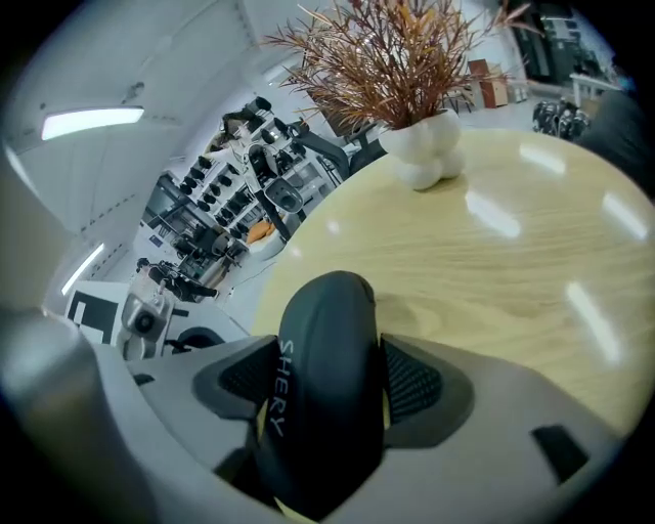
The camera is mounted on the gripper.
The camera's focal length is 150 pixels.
The scene depth at the surface at [247, 269] is 2.49 m.
Looking at the surface at [253, 173] and the surface at [412, 266], the one further back is the surface at [253, 173].
The surface at [248, 183] appears at a camera distance of 1.41 m.
